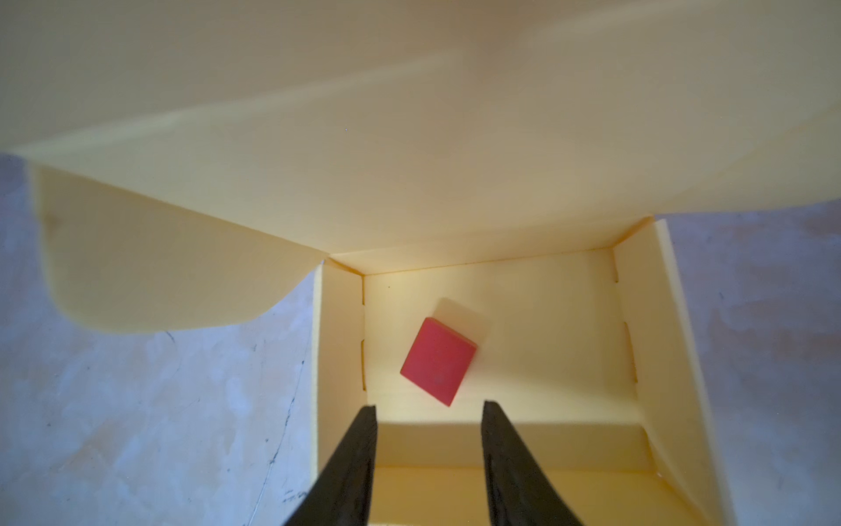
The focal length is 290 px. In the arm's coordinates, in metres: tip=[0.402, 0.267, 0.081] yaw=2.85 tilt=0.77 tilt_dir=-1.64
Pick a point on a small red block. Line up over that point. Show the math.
Small red block: at (436, 364)
Where the gripper would land: (448, 400)
Gap right in the image ≈ -0.006 m
Gap up in the image ≈ 0.016 m
Image right, in the arm's axes = (cos(yaw), sin(yaw)) = (cos(2.85), sin(2.85)) = (-0.958, 0.287)
Image up, in the arm's axes = (-sin(yaw), cos(yaw)) = (-0.287, -0.958)
Move = gap right × image right + gap up × image up = -0.006 × (-0.958, 0.287) + 0.016 × (-0.287, -0.958) = (0.001, -0.017) m
Goal = tip + move = (0.402, 0.267) + (0.001, -0.017) = (0.403, 0.250) m
Distance to move = √(0.001² + (-0.017)²) = 0.017 m
Lined up already (within 0.02 m)? 0.017 < 0.02, so yes
